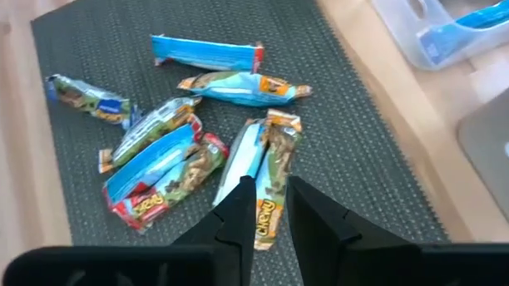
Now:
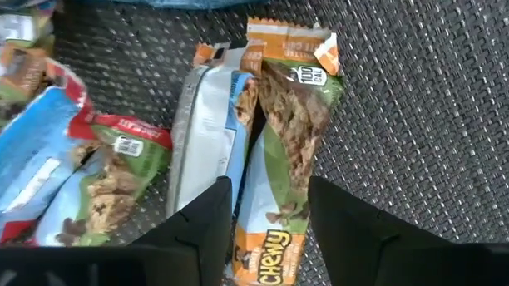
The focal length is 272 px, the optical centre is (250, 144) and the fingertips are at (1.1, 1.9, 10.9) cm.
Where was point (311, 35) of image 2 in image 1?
[290, 117]
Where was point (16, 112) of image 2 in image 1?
[166, 133]
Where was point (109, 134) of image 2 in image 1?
[207, 142]
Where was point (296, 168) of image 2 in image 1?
[280, 164]
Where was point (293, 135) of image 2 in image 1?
[280, 151]
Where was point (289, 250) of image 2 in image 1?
[274, 213]
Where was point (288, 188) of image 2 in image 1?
[276, 175]
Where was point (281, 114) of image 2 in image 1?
[276, 143]
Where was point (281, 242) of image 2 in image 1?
[270, 207]
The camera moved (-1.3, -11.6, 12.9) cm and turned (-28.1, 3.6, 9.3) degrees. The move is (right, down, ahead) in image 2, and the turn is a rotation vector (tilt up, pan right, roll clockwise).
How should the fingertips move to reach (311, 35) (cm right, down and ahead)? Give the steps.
In image 1: (290, 117)
Lens distortion: small
Without the rotation = (290, 117) rotated by (28.1, -3.6, -9.3) degrees = (260, -43)
Disparity in y = -43 - 35 = -78 px
Pixels from centre = -43 - 144 = -187 px
Depth = (focal length · move down - pixels from centre · move ahead) / disparity = (272 · (-11.6) - (-187) · 12.9) / (-78) = (-3155.2 - (-2412.3)) / (-78) = -742.9 / (-78) = 9.5 cm
Right of the camera = (x - centre x) · depth / focal length = (311 - 250) · 9.5 / 272 = 2.1 cm
Down from the camera = (y - centre y) · depth / focal length = (35 - 144) · 9.5 / 272 = -3.8 cm
Offset = (right, down, depth) - fingertips = (2.1, -3.8, 9.5) - (1.1, 1.9, 10.9) = (1.0, -5.7, -1.4) cm
Is that point where the fingertips would close? no
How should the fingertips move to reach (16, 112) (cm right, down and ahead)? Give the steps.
In image 1: (166, 133)
Lens distortion: small
Without the rotation = (166, 133) rotated by (28.1, -3.6, -9.3) degrees = (120, 2)
Disparity in y = 2 - 112 = -110 px
Pixels from centre = 2 - 144 = -142 px
Depth = (focal length · move down - pixels from centre · move ahead) / disparity = (272 · (-11.6) - (-142) · 12.9) / (-110) = (-3155.2 - (-1831.8)) / (-110) = -1323.4 / (-110) = 12.0 cm
Right of the camera ≈ -10.5 cm
Down from the camera ≈ -1.4 cm
Offset = (right, down, depth) - fingertips = (-10.5, -1.4, 12.0) - (1.1, 1.9, 10.9) = (-11.6, -3.3, 1.1) cm
Is that point where the fingertips would close? no
